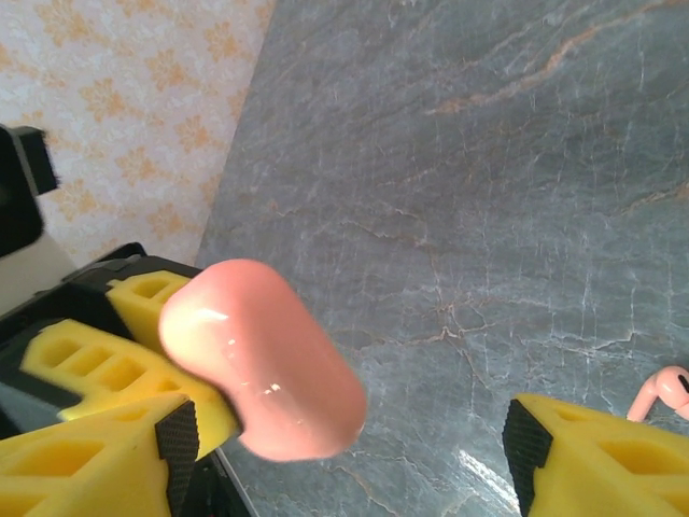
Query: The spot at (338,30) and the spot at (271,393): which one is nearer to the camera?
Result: spot at (271,393)
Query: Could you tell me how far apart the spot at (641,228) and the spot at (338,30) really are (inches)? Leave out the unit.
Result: 14.3
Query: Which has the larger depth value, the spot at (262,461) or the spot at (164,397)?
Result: spot at (262,461)
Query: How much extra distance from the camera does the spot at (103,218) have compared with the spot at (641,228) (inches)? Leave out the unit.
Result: 15.8
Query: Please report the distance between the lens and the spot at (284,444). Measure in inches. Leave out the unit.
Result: 4.3
